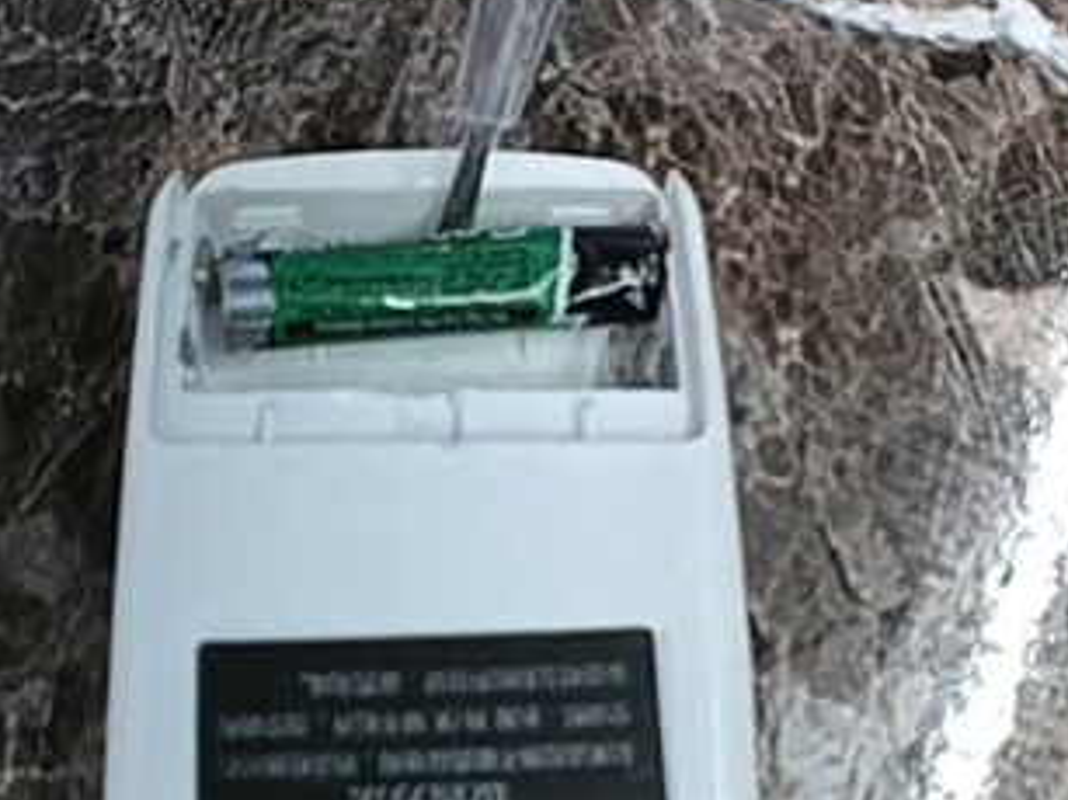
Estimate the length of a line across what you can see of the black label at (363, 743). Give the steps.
Actual span: about 3.6 cm
Opposite edges: (200, 749), (659, 734)
Span in the image = sqrt((659 - 200)^2 + (749 - 734)^2) = 459 px
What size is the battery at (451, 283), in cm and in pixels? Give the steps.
Actual span: about 4.2 cm
Opposite edges: (214, 298), (661, 271)
Span in the image = sqrt((661 - 214)^2 + (298 - 271)^2) = 448 px
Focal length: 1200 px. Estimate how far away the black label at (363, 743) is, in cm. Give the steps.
Depth = focal length * actual span / span in the image = 1200 * 3.6 / 459 = 9.4 cm
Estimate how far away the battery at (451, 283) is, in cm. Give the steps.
Depth = focal length * actual span / span in the image = 1200 * 4.2 / 448 = 11.2 cm
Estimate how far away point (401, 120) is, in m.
0.128
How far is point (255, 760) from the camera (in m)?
0.091
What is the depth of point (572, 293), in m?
0.110
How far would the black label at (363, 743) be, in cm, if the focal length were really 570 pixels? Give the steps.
Depth = focal length * actual span / span in the image = 570 * 3.6 / 459 = 4.5 cm
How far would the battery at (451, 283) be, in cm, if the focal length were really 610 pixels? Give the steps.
Depth = focal length * actual span / span in the image = 610 * 4.2 / 448 = 5.7 cm
